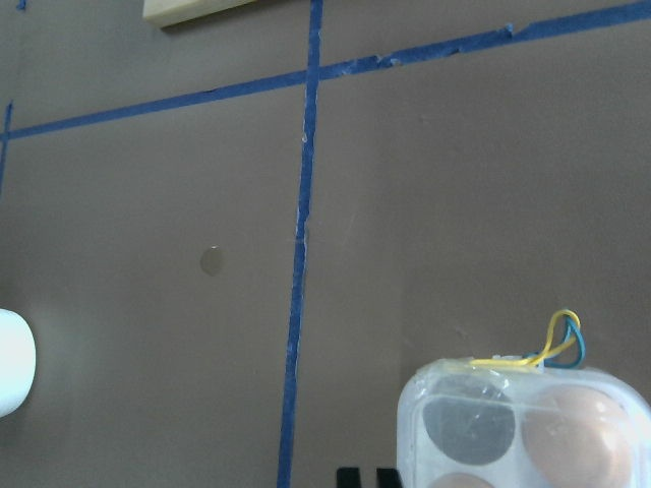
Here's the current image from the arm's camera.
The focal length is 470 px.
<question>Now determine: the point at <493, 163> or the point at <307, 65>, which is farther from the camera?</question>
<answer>The point at <307, 65></answer>
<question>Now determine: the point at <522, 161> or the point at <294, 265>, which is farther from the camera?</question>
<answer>The point at <294, 265></answer>
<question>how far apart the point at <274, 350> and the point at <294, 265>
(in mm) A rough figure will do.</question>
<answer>59 mm</answer>
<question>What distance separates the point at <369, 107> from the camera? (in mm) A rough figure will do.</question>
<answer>305 mm</answer>
